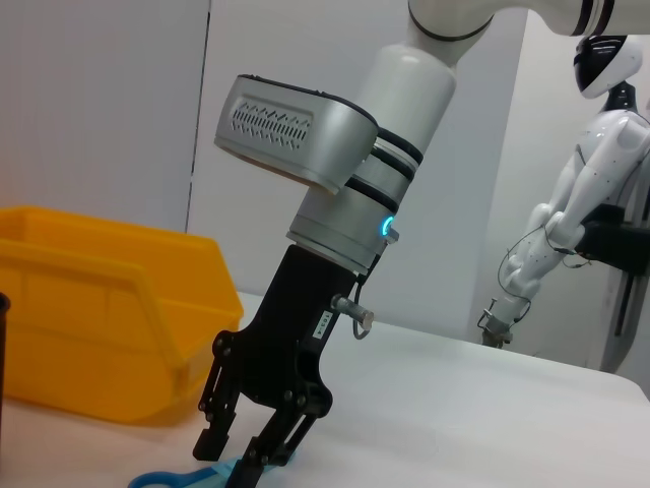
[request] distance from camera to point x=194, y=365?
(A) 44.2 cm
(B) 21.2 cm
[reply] A
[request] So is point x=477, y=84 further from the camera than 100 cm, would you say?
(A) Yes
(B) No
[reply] B
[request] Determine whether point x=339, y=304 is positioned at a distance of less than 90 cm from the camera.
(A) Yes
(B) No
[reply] A
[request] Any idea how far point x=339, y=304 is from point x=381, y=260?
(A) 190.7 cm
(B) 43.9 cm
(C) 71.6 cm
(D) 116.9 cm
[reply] B
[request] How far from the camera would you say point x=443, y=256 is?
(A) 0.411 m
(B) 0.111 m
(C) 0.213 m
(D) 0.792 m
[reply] D
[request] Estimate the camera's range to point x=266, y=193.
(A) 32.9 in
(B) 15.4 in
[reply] A
